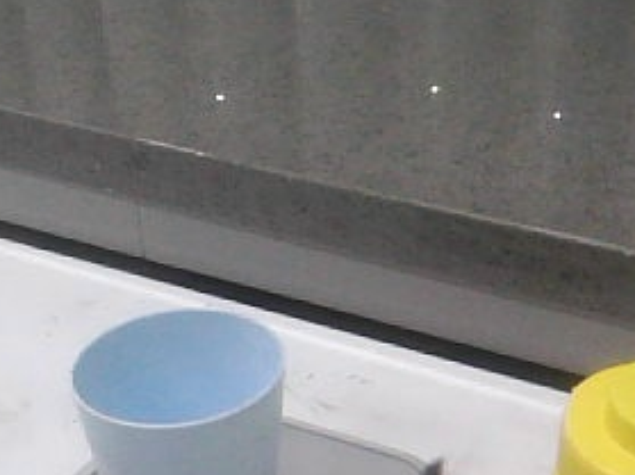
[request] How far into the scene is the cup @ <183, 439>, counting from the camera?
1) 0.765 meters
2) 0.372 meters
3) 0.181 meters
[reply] 2
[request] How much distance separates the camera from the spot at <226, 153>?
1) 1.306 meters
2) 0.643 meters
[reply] 2
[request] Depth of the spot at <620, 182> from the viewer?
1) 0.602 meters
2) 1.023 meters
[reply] 1
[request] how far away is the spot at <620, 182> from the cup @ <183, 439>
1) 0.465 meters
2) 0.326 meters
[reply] 2
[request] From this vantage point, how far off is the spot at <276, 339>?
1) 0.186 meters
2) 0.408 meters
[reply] 2
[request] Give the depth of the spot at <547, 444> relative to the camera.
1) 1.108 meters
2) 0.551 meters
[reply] 2
